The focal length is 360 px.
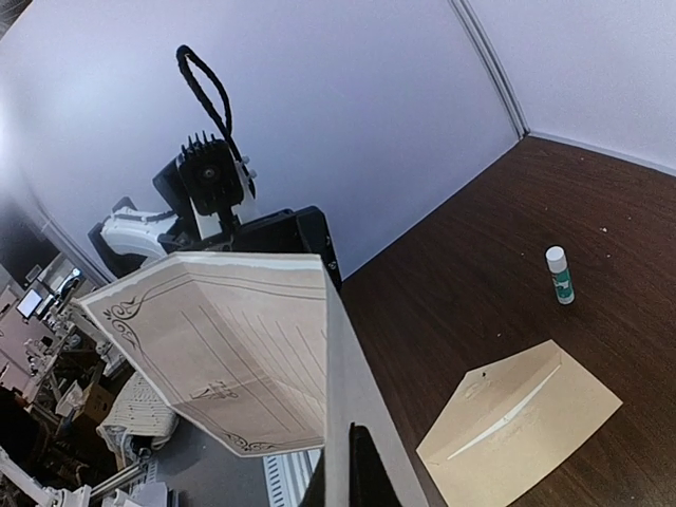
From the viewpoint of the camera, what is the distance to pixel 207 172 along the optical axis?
21.5cm

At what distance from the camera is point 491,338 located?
0.46 m

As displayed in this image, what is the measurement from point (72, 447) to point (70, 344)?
1371mm

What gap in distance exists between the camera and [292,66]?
0.63 m

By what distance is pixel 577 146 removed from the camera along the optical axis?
0.63m

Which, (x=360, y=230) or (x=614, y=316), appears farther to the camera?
(x=360, y=230)

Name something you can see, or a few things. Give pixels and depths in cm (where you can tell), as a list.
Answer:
- small glue stick [559, 275]: 38.7 cm
- sheet [233, 350]

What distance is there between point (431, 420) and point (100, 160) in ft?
2.42

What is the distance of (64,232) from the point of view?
61.3cm

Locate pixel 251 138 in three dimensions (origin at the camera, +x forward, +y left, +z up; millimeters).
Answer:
(665, 178, 219)

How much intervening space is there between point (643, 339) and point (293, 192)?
64.8 centimetres

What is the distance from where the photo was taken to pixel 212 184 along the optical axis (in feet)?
0.72

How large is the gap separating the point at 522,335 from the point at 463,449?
0.554 ft

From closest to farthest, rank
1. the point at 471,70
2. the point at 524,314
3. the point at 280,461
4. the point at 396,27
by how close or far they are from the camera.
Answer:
the point at 524,314 < the point at 280,461 < the point at 396,27 < the point at 471,70

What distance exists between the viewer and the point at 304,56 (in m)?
0.63

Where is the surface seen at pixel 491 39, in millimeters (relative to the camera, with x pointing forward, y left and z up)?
(672, -339, 482)

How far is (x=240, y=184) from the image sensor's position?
23.3 cm

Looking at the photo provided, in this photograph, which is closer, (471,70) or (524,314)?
(524,314)
